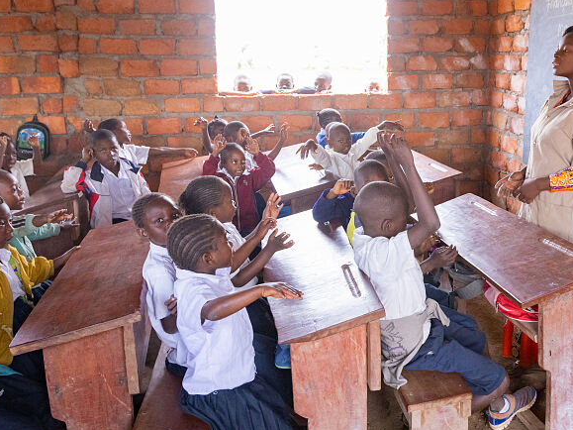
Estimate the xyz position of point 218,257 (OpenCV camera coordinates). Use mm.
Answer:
(-188, 120, 1837)

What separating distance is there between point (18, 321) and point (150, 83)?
293cm

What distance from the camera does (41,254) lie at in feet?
13.3

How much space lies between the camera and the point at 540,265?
2.12 meters

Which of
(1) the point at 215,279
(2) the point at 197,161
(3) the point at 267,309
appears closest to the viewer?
(1) the point at 215,279

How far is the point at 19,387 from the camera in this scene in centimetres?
229

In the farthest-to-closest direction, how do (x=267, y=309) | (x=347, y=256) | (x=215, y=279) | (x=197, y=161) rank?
(x=197, y=161) > (x=267, y=309) > (x=347, y=256) > (x=215, y=279)

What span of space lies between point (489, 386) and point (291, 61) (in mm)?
7535

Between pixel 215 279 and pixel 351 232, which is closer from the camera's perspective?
pixel 215 279

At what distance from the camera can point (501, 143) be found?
17.0 feet

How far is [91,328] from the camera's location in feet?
6.11

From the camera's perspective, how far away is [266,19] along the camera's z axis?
20.7 ft

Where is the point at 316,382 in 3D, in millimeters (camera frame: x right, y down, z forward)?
(92, 497, 1880)

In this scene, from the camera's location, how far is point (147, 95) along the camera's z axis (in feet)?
17.0

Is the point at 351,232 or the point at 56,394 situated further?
the point at 351,232

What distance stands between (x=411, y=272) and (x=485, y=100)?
149 inches

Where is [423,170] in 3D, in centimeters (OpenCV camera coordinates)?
(84, -27, 382)

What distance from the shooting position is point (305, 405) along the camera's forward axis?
189 centimetres

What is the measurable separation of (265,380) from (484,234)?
42.3 inches

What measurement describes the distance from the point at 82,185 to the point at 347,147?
1.58 meters

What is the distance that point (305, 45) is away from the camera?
8078mm

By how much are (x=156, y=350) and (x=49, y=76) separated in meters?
2.63

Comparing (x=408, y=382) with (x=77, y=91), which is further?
(x=77, y=91)
